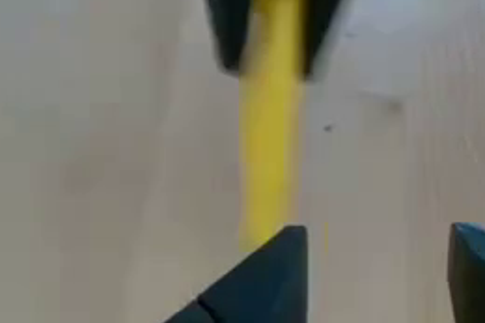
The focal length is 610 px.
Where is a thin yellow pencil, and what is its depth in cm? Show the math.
Position in the image: (269, 124)
Opposite edges: (240, 101), (300, 103)
Size in pixels = sqrt((300 - 240)**2 + (103 - 101)**2) = 60 px
Real size ~ 1.6 cm
Depth = focal length * real size / size in pixels = 610 * 1.6 / 60 = 16.3 cm
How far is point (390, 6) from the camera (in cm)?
27.9
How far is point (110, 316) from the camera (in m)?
0.188
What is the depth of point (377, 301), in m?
0.207
